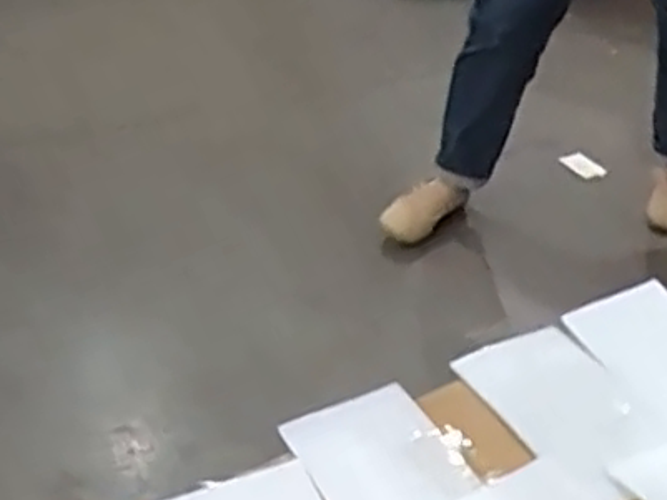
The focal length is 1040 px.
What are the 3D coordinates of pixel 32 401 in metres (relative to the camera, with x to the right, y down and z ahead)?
(-0.471, 0.237, 1.663)

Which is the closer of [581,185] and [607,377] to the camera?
[607,377]

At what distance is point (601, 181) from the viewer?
2.105 meters

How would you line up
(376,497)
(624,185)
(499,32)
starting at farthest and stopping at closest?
1. (624,185)
2. (499,32)
3. (376,497)

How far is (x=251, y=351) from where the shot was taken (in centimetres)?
176.9

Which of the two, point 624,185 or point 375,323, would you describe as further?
point 624,185

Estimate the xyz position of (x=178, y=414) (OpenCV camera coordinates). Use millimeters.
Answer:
(-247, 264, 1688)

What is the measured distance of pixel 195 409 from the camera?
1696 mm

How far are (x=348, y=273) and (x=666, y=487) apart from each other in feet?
4.260

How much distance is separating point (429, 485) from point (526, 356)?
5.16 inches

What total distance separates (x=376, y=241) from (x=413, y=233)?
70 millimetres

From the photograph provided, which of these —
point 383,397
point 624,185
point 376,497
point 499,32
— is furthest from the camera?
point 624,185

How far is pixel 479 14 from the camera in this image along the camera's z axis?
168.9 centimetres

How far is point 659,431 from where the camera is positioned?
0.586m

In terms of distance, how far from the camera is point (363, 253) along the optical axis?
184.2 centimetres

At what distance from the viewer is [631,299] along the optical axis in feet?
2.304

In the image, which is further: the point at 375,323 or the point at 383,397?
the point at 375,323

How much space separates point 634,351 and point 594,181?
1523 millimetres

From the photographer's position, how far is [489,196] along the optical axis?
2153 millimetres

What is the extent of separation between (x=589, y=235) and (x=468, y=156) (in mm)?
386

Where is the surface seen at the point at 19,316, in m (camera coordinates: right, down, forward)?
(-0.516, 0.109, 1.743)

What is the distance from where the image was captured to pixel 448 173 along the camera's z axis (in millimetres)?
1885

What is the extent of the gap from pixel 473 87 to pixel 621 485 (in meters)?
1.286
